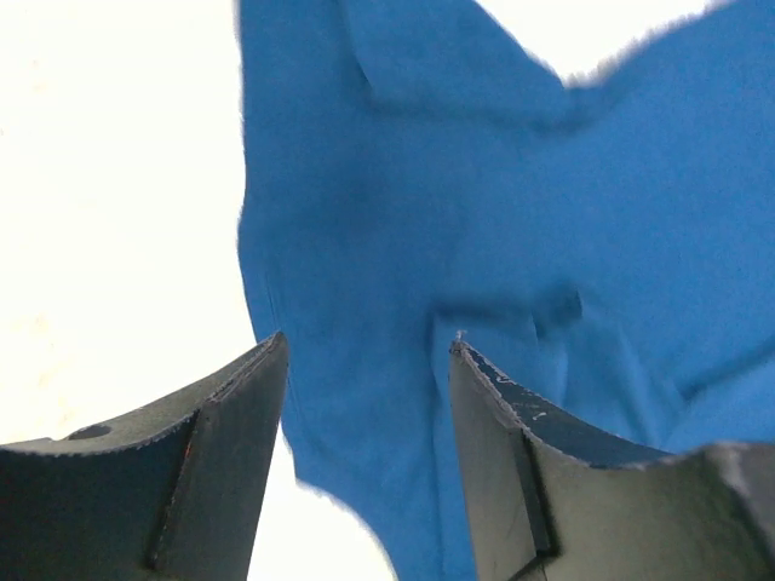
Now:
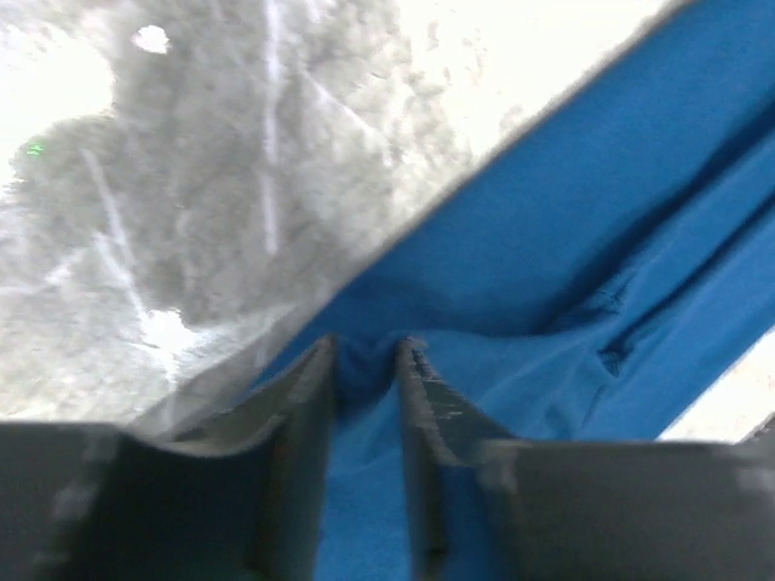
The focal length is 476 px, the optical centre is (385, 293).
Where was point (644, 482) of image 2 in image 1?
on the gripper
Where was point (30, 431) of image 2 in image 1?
on the gripper
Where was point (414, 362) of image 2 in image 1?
on the gripper
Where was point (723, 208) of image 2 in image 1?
out of view
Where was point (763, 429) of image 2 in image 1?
out of view
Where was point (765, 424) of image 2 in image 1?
out of view
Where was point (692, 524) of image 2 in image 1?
on the gripper
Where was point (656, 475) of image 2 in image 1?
on the gripper
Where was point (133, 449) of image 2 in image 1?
on the gripper
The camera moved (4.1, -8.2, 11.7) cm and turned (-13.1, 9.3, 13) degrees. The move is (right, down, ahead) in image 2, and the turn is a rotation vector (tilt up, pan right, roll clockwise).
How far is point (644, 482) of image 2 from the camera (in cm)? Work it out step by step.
Match in image 1: it moves with the camera, so can't triangulate
Depth by eye: about 3.1 cm
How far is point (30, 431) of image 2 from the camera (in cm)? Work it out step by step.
Match in image 1: it moves with the camera, so can't triangulate
Depth by eye: about 3.4 cm
